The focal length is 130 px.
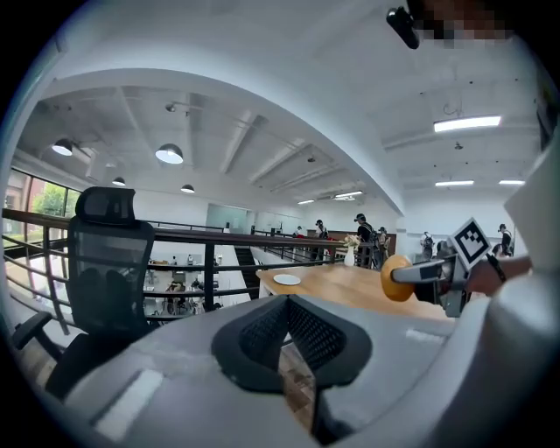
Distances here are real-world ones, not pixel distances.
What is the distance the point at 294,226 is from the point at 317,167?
3072mm

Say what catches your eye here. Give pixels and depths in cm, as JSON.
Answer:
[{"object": "roll", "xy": [395, 291], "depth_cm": 18.9}]

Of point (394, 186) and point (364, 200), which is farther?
point (364, 200)

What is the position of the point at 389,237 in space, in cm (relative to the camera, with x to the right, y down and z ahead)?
(413.1, 42.4, 425.2)

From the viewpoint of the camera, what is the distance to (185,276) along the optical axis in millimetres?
5138

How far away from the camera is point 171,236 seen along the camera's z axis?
2.031ft

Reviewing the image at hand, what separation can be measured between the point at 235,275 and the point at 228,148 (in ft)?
13.524

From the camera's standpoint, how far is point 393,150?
2.460 metres

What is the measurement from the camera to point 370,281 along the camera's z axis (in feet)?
2.560

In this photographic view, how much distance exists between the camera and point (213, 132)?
3.136 meters

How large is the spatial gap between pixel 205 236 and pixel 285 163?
14.366 ft

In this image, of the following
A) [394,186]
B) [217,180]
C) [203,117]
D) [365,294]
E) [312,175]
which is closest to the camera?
[365,294]

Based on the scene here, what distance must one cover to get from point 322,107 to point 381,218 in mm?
4806

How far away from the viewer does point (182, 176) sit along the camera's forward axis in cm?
476.1

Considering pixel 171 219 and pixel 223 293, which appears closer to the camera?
pixel 223 293

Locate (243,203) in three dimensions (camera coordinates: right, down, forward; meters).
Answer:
(-1.897, -1.140, 6.316)

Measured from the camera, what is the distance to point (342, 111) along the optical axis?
1.582 metres

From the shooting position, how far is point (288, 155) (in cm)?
381.0
